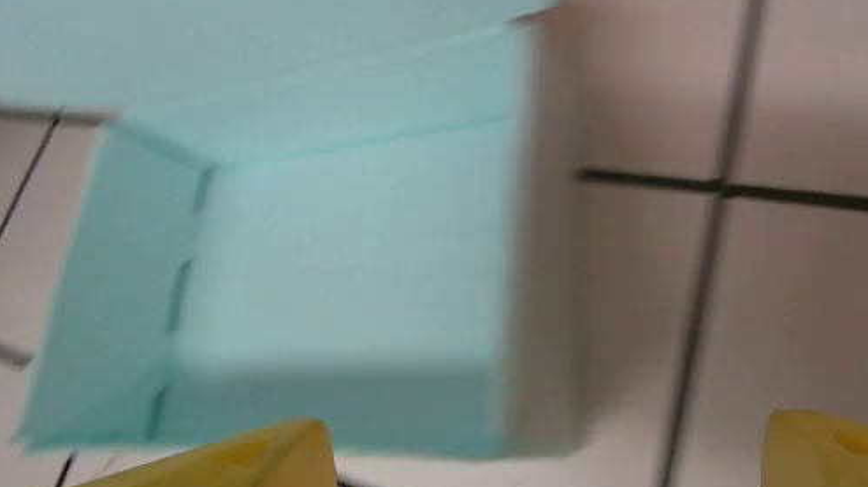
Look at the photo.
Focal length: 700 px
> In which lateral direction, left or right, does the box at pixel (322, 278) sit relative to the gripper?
left
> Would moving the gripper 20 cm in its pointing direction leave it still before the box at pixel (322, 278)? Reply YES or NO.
NO
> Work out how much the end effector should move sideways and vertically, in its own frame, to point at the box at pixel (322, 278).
left by 6.9 cm, then down by 5.0 cm
